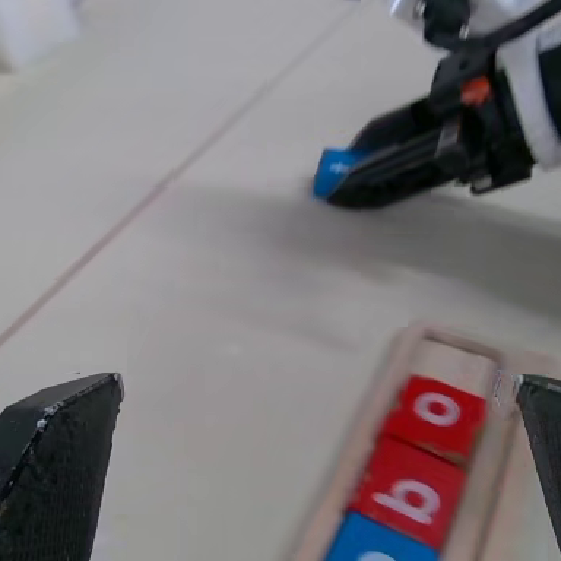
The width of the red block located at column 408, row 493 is 31 mm.
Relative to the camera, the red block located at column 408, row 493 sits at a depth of 189 mm.
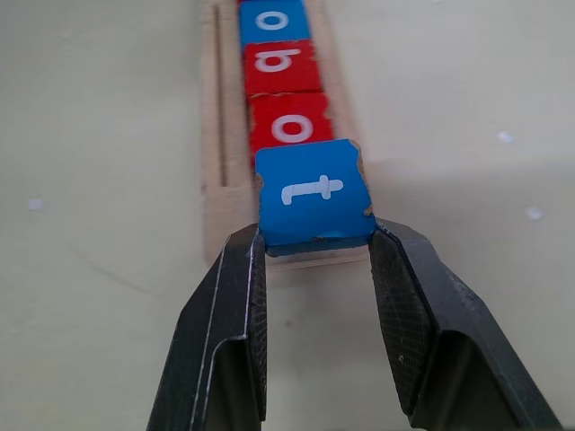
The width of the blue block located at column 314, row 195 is 29 mm.
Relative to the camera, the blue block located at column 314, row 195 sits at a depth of 97 mm.
